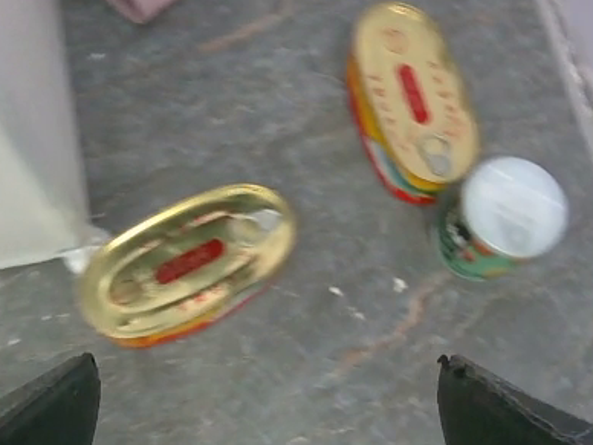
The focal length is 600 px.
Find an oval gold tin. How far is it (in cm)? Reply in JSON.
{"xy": [179, 269], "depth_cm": 38.4}
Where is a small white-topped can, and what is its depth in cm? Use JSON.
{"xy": [506, 216], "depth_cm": 38.1}
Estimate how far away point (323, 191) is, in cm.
44.9
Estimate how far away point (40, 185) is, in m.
0.307
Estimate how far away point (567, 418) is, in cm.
10.3
